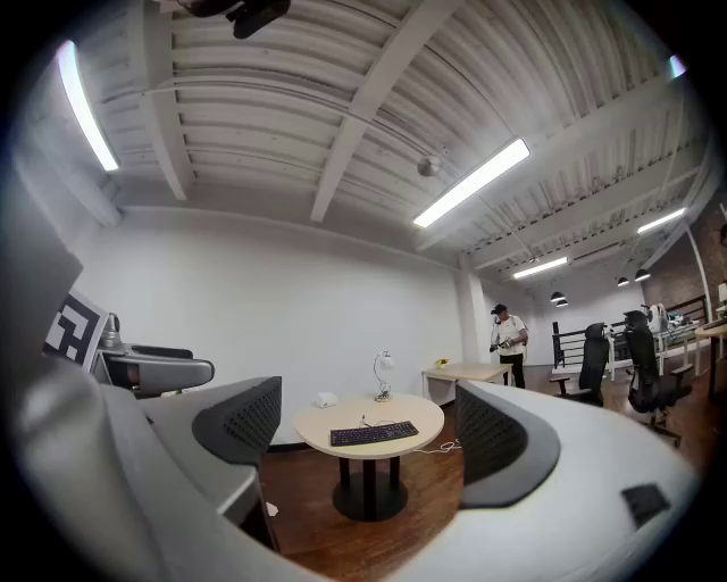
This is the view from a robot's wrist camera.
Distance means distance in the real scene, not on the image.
Measure how far point (436, 201) and point (479, 242) are from each other.
Answer: 2.42 m
ok so point (436, 201) and point (454, 281), which one is further away from the camera in this shot
Answer: point (454, 281)
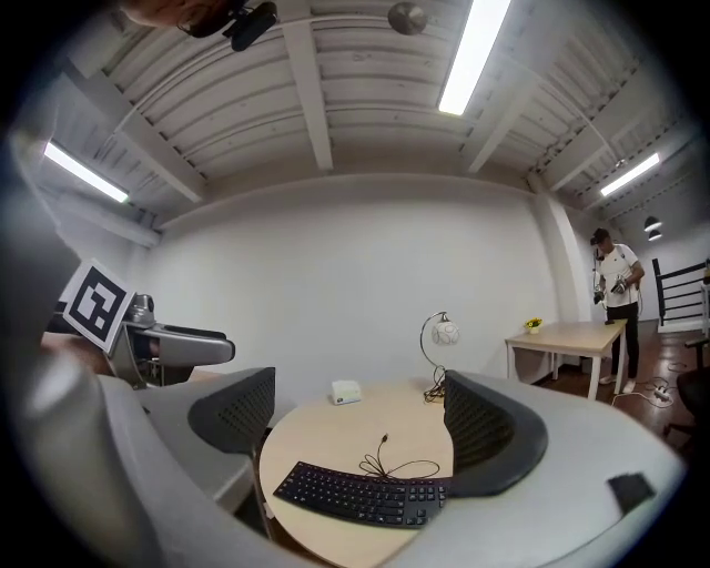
Measure how far point (367, 139) and point (387, 274) are from each other.
Answer: 1.50 m
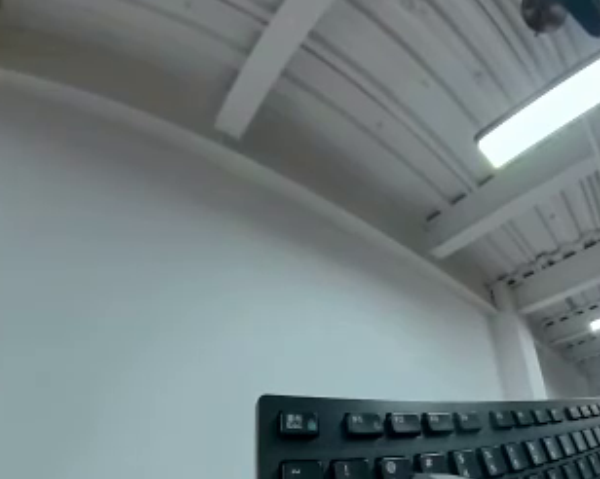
Measure how far point (300, 273) and point (271, 228) are from each other.
Answer: 0.28 m
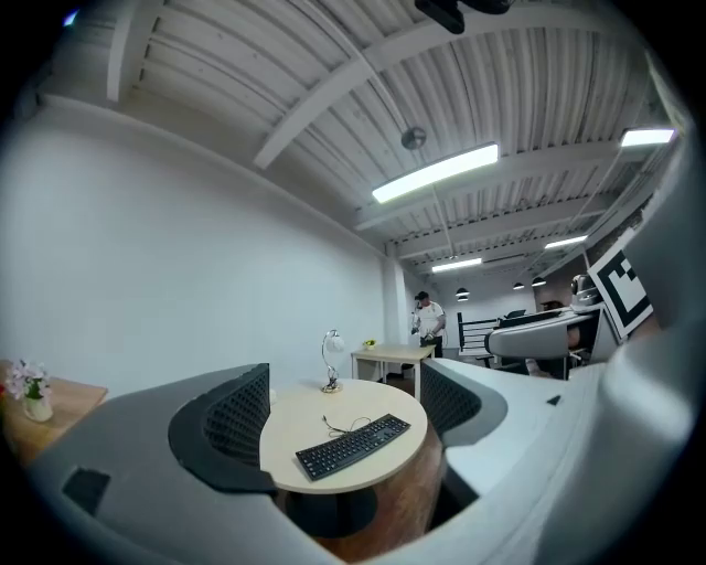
Measure how far point (268, 360) and point (275, 219) are from each other.
Answer: 1.43 m
